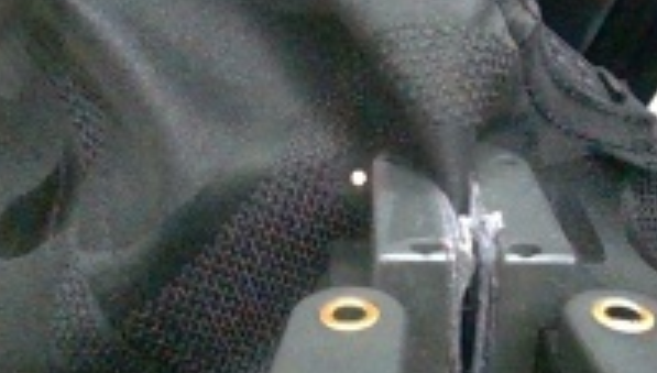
A string stretched from the surface at x=150, y=80 to the surface at x=526, y=298 would measure 73 mm.
The distance from the camera to the surface at x=526, y=298 is 78 mm.
The distance from the surface at x=351, y=163 to the surface at x=569, y=110 is 43 mm.
The actual distance between the surface at x=302, y=252 and the surface at x=64, y=252 is close to 42 mm.
